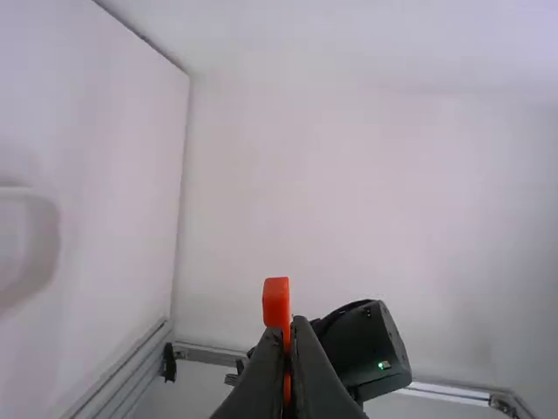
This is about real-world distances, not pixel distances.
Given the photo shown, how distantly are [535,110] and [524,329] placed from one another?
589 mm

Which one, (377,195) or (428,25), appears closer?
(428,25)

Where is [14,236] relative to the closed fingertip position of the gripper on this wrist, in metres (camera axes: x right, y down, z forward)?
(-0.340, -0.004, 0.326)

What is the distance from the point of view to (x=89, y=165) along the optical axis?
0.554m

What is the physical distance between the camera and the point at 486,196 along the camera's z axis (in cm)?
91.1

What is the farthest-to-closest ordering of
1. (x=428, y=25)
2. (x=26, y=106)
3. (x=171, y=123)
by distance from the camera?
(x=171, y=123) > (x=428, y=25) > (x=26, y=106)

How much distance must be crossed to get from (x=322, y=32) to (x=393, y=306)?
0.722 meters

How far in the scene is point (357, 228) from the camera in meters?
0.945

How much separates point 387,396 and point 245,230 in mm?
609

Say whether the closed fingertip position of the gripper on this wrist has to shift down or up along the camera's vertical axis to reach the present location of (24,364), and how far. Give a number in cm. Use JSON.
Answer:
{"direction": "down", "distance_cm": 17.6}

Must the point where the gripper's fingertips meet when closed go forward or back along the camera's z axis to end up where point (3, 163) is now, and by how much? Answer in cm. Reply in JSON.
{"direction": "forward", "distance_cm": 30.2}

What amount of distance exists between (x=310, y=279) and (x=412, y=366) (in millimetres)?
381

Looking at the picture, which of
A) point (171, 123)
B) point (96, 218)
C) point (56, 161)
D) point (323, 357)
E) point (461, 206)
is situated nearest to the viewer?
point (323, 357)

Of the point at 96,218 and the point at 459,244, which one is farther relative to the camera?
the point at 459,244

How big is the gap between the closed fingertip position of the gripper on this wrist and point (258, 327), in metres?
0.938

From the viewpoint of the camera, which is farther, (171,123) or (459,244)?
(459,244)

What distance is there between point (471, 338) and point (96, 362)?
3.043 feet

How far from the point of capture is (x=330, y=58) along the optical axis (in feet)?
2.343

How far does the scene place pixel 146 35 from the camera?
670 millimetres

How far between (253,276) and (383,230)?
387 millimetres

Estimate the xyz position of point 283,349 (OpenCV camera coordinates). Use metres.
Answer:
(-0.001, 0.031, 0.076)

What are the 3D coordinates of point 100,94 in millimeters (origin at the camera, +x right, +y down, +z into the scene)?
(-309, -196, 561)

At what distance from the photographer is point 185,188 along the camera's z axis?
971 mm

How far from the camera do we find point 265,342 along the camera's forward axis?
0.077m

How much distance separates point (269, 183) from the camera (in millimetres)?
952

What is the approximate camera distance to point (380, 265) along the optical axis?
948 millimetres

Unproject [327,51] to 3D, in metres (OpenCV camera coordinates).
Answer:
(0.082, -0.321, 0.677)
